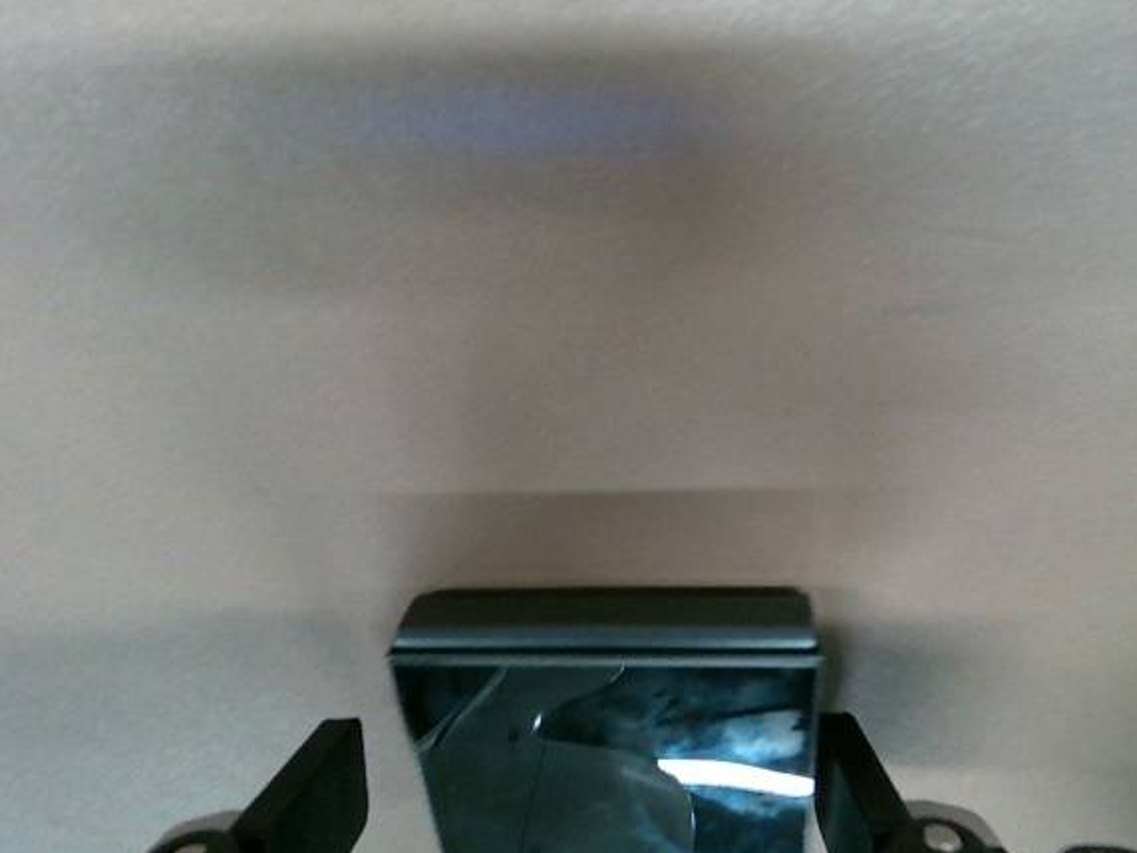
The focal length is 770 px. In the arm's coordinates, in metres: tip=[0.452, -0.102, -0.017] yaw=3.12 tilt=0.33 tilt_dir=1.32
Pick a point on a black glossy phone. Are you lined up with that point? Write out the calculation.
Black glossy phone: pixel (607, 766)
Where the gripper would land: (590, 730)
Error right in the image ~ 0.007 m
Error up in the image ~ 0.016 m (measured parallel to the ground, though from here the point appears below the landing spot)
Image right, in the arm's axes = (cos(yaw), sin(yaw)) = (cos(3.12), sin(3.12)) = (-1.000, 0.022)
Image up, in the arm's axes = (-sin(yaw), cos(yaw)) = (-0.022, -1.000)
Move = error right * image right + error up * image up = 0.007 * (-1.000, 0.022) + 0.016 * (-0.022, -1.000) = (-0.007, -0.016) m
Target = tip + move = (0.452, -0.102) + (-0.007, -0.016) = (0.445, -0.118) m
Length of the move = sqrt((-0.007)**2 + (-0.016)**2) = 0.017 m
Lined up (within 0.02 m)? 0.017 < 0.02, so yes
